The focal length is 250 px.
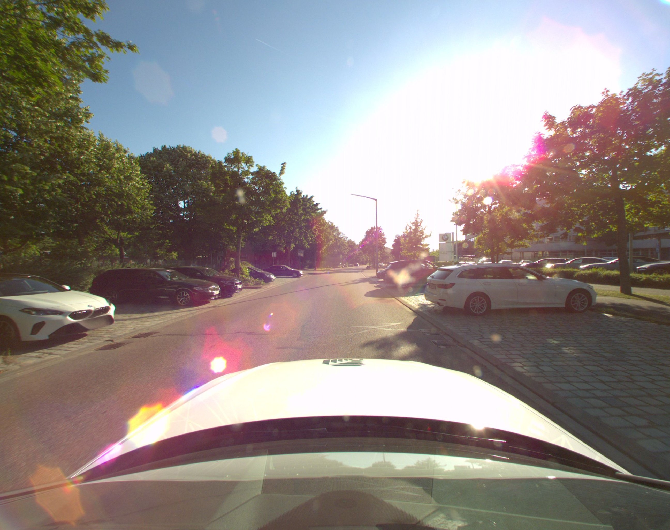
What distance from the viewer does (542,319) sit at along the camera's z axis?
6337 millimetres

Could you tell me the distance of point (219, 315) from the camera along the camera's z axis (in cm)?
830

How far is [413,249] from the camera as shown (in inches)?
1501

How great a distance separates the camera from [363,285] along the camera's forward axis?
56.2ft

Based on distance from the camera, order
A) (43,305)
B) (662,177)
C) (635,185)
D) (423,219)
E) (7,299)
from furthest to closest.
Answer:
(423,219) → (662,177) → (635,185) → (43,305) → (7,299)

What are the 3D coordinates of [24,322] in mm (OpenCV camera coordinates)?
(-6203, 1142, 4928)

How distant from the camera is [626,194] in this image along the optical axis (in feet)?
27.4

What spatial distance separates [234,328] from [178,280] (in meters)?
5.84

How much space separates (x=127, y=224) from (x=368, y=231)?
5045cm

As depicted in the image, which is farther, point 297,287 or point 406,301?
point 297,287

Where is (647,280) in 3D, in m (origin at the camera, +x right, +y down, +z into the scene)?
(14.36, 0.78, 11.71)

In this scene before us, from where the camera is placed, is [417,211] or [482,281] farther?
[417,211]

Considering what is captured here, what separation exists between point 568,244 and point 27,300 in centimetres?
7682

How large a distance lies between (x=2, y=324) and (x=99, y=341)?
5.08 feet

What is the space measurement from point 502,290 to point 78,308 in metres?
10.4

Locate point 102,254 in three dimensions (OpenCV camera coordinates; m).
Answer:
(-14.13, -0.56, 14.93)

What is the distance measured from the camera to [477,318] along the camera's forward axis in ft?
21.6

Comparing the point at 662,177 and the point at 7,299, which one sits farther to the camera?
the point at 662,177

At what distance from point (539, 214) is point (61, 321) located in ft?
53.0

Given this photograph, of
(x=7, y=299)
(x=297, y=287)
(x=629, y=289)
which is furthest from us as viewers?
(x=297, y=287)

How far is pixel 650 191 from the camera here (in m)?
8.94

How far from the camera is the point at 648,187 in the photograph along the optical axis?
8670 millimetres

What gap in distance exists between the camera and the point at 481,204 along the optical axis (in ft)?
60.7
